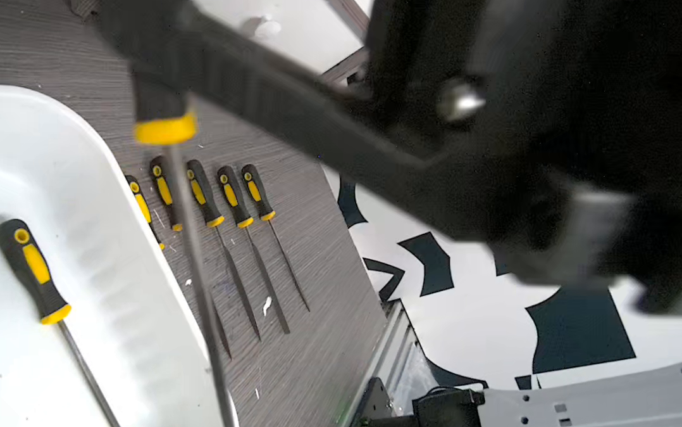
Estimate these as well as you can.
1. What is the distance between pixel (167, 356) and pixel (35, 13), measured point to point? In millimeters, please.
267 mm
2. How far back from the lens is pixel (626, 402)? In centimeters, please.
37.0 cm
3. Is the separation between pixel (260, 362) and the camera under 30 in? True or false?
True
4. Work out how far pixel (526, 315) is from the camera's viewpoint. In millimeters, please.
752 mm
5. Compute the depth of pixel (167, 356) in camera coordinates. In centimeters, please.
25.0 cm
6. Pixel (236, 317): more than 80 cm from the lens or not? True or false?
False
